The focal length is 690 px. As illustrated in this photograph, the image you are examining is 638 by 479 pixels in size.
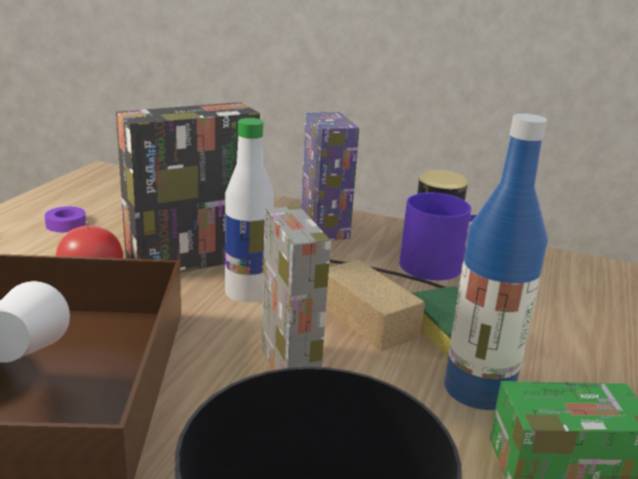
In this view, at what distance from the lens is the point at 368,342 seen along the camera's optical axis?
826mm

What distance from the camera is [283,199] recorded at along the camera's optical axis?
1.232 m

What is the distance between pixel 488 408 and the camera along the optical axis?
0.722m

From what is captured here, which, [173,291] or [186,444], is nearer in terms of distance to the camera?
[186,444]

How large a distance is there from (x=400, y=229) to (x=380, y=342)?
14.42 inches

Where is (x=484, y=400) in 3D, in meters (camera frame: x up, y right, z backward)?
(-0.167, 0.172, -0.718)

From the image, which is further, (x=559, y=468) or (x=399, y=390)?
(x=559, y=468)

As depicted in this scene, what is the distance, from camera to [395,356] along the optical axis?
0.803 metres

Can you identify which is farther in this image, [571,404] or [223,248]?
[223,248]

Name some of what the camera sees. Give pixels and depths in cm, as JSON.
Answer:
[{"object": "box", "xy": [329, 172], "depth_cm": 103.4}, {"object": "cup", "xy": [31, 319], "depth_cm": 65.2}, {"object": "bottle", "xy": [246, 216], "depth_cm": 84.5}]

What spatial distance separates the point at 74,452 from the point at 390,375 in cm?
34.6

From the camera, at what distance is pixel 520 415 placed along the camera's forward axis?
0.608m

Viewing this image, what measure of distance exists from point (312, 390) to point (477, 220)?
0.767 ft

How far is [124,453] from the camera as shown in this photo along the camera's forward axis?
566 mm

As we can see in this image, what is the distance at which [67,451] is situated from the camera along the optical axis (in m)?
0.564

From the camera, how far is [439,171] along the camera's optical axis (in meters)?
1.078

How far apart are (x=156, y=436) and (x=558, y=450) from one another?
36.8 centimetres

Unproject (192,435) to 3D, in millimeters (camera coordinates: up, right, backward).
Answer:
(-146, -94, -515)
